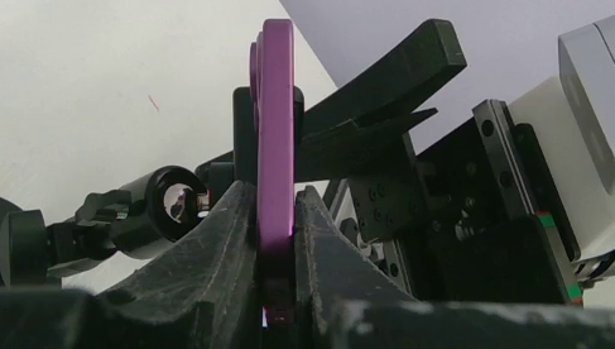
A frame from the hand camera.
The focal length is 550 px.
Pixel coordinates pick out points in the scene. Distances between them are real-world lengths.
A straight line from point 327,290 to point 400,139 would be 16.6 centimetres long.
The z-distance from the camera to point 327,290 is 8.0 centimetres.
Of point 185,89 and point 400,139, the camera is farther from point 185,89.
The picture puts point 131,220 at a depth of 18.4 centimetres.
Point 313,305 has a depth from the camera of 7.2 centimetres.
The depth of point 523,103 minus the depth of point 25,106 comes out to -16.5 centimetres.
